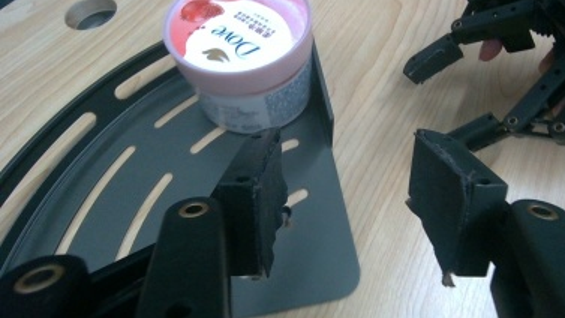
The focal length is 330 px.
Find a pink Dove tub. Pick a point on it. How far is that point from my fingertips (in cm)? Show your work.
Where the fingertips would meet: pixel (345, 165), depth ≈ 11.4 cm
Pink Dove tub: pixel (237, 29), depth ≈ 20.5 cm
Ahead = object depth - fingertip depth = 20.5 - 11.4 = 9.1 cm
Right of the fingertips ≈ -6.0 cm
Down from the fingertips ≈ -8.0 cm
Distance = √(ahead² + right² + down²) = √(9.1² + (-6.0)² + (-8.0)²) = 13.5 cm
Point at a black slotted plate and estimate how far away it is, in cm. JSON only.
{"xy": [313, 278], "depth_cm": 19.8}
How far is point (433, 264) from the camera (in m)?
0.203
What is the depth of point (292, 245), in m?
0.208
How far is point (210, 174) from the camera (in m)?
0.234
